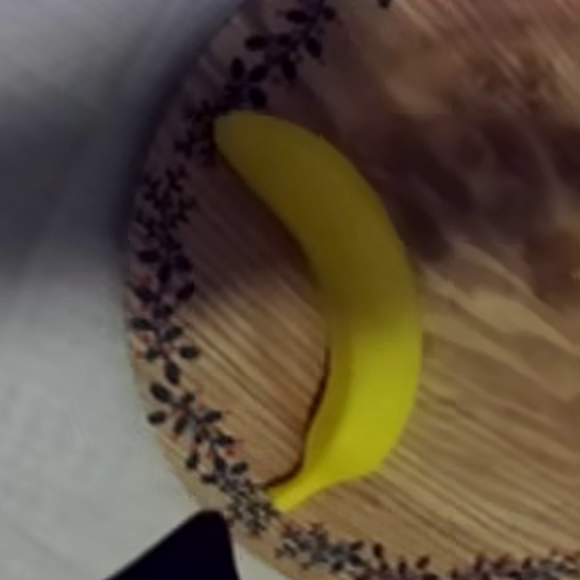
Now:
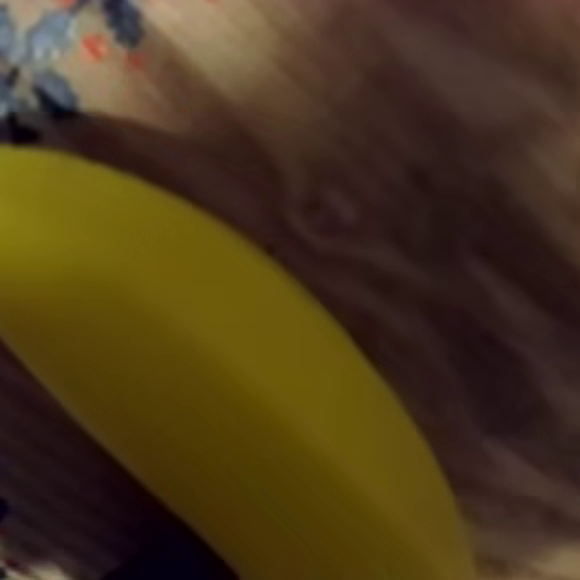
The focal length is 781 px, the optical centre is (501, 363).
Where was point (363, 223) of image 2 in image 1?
[372, 159]
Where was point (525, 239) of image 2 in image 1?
[437, 168]
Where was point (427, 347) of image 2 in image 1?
[395, 216]
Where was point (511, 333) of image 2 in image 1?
[431, 210]
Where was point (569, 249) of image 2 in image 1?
[455, 173]
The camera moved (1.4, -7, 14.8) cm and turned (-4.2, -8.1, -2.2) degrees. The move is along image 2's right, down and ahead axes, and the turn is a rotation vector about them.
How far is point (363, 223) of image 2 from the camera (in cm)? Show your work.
Same point in image 1: (372, 159)
Lens distortion: too large to triangulate
Depth ≈ 10.7 cm
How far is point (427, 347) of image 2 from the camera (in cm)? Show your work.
Same point in image 1: (395, 216)
Lens distortion: small
Corrected for the turn = (395, 216) rotated by (4.2, 8.1, 2.2) degrees = (512, 155)
Parallax in y = 155 − 347 = -192 px
Pixels from centre = 155 − 363 = -208 px
Depth = (focal length × move down − pixels from centre × move ahead) ÷ parallax = (781 × (-7) − (-208) × 14.8) ÷ (-192) = (-5467 − (-3078.4)) ÷ (-192) = -2388.6 ÷ (-192) = 12.4 cm
